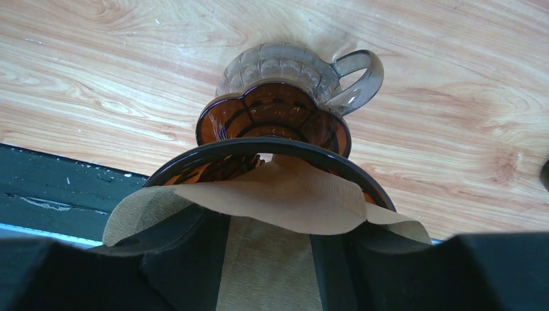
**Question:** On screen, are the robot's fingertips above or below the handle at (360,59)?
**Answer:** In the picture, the robot's fingertips are below the handle at (360,59).

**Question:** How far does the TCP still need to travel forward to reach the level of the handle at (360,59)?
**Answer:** That'd be 10 centimetres.

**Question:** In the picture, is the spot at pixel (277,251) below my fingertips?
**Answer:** Yes.

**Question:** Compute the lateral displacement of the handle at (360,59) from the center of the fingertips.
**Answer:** Roughly 7 centimetres to the right.

